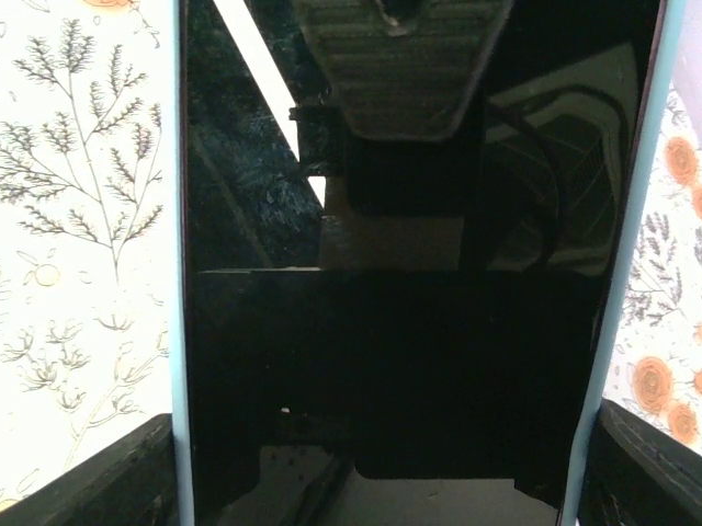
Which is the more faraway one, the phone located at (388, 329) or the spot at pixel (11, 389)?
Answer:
The spot at pixel (11, 389)
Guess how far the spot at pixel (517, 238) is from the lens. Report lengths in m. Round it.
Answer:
0.07 m
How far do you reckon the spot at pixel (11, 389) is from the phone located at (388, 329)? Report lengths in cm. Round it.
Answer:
19 cm
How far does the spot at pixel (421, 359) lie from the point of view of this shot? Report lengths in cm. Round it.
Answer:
8 cm
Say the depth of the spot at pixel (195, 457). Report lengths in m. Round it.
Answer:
0.08 m
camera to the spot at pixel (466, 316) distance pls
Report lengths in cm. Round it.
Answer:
7 cm
